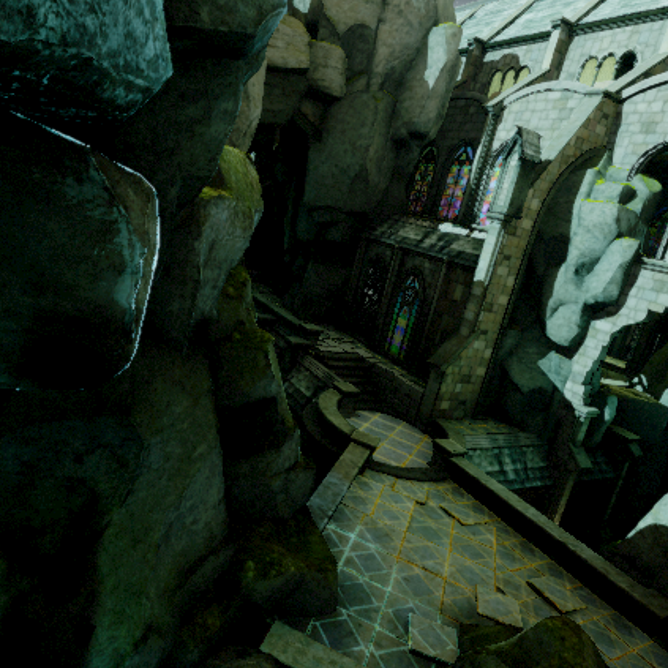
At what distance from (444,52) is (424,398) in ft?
56.5

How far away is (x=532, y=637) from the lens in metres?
9.55

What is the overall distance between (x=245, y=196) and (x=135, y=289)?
5.12m

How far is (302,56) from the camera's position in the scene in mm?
23488

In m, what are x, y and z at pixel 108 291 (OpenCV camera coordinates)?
(-2.77, -0.53, 5.89)

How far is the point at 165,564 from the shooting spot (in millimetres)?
8966

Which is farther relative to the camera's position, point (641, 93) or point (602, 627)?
point (641, 93)

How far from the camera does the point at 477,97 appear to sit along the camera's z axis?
28150 mm

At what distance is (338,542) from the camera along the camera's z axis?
539 inches

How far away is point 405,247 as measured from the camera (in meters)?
26.4

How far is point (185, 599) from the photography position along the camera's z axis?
9.30m

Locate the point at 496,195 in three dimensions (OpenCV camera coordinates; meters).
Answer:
(6.55, -5.79, 21.21)

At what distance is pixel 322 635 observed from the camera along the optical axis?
1063 centimetres

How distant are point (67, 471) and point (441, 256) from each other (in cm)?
1967

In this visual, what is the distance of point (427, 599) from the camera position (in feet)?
41.4

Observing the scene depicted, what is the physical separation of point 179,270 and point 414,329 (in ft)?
59.5

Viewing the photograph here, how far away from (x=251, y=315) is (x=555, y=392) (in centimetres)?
1613

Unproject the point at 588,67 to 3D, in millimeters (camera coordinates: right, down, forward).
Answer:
(14208, -15234, 29316)

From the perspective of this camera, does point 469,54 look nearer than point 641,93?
No

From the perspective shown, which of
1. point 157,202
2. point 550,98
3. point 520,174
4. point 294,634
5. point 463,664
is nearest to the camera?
point 157,202

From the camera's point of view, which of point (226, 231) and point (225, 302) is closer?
point (226, 231)

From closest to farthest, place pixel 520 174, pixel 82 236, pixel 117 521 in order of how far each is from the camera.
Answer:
pixel 82 236
pixel 117 521
pixel 520 174

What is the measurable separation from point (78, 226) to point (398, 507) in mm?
13322
